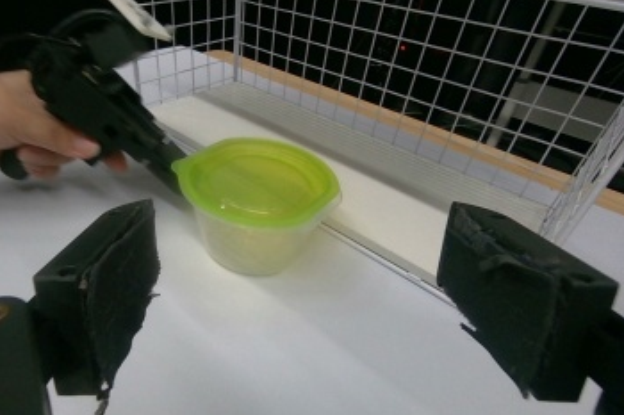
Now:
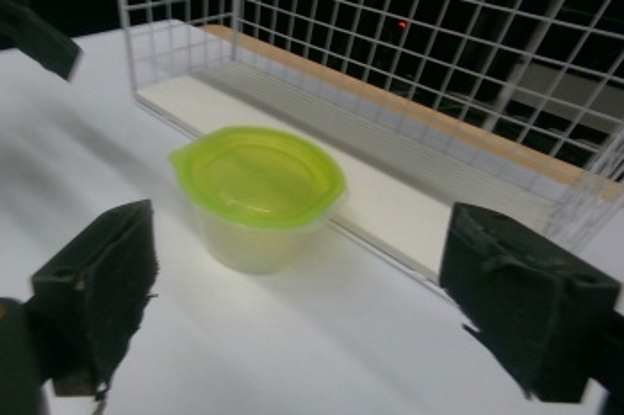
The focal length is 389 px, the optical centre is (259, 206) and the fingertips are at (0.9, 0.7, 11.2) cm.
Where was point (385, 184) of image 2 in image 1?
[381, 192]
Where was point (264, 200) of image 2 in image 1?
[261, 203]
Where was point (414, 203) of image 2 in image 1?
[409, 210]
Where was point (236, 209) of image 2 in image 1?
[234, 211]
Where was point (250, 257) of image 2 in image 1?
[249, 259]
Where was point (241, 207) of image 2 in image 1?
[239, 210]
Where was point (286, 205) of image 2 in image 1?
[282, 208]
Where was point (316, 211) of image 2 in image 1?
[311, 212]
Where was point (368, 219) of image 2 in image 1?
[364, 225]
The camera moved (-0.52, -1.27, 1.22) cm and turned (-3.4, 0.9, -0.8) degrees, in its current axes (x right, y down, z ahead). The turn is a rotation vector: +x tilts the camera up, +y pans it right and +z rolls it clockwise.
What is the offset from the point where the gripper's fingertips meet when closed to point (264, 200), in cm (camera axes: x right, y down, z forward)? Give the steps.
In image 1: (261, 203)
Lens distortion: small
With the camera's turn undone = (261, 203) rotated by (3.4, -0.9, 0.8) degrees = (255, 180)
Parallax in y = 180 - 200 = -20 px
Pixels from centre = 180 - 206 = -26 px
Depth = (focal length · move down - pixels from centre · move ahead) / parallax = (389 · (-1.27) - (-26) · 1.22) / (-20) = (-494.03 - (-31.72)) / (-20) = -462.31 / (-20) = 23.1 cm
Right of the camera = (x - centre x) · depth / focal length = (264 - 259) · 23.1 / 389 = 0.3 cm
Down from the camera = (y - centre y) · depth / focal length = (200 - 206) · 23.1 / 389 = -0.4 cm
From the fingertips = (right, down, depth) - fingertips = (0.3, -0.4, 23.1) - (0.9, 0.7, 11.2) = (-0.6, -1.1, 11.9) cm
Would closing now pinch that exact spot? no
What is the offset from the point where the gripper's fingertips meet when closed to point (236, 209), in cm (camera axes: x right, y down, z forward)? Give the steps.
In image 1: (234, 211)
Lens distortion: small
With the camera's turn undone = (234, 211) rotated by (3.4, -0.9, 0.8) degrees = (228, 188)
Parallax in y = 188 - 209 = -21 px
Pixels from centre = 188 - 206 = -18 px
Depth = (focal length · move down - pixels from centre · move ahead) / parallax = (389 · (-1.27) - (-18) · 1.22) / (-21) = (-494.03 - (-21.96)) / (-21) = -472.07 / (-21) = 22.5 cm
Right of the camera = (x - centre x) · depth / focal length = (236 - 259) · 22.5 / 389 = -1.3 cm
Down from the camera = (y - centre y) · depth / focal length = (209 - 206) · 22.5 / 389 = 0.2 cm
From the fingertips = (right, down, depth) - fingertips = (-1.3, 0.2, 22.5) - (0.9, 0.7, 11.2) = (-2.2, -0.5, 11.3) cm
Would closing now pinch that exact spot? no
